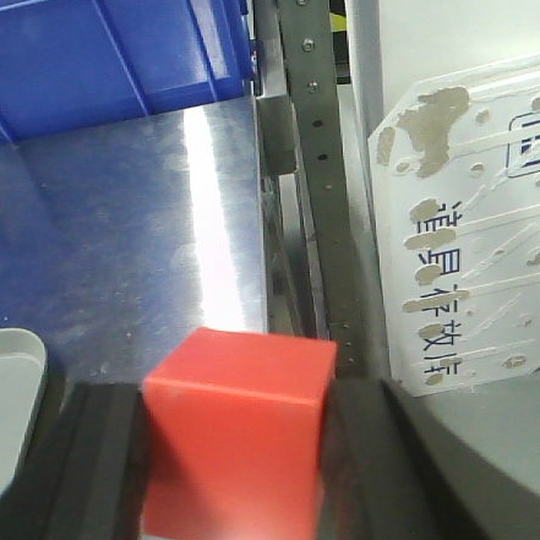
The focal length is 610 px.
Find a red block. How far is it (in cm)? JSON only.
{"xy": [235, 401], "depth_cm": 11.0}
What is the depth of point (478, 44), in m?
0.732
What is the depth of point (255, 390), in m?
0.110
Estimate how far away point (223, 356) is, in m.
0.127
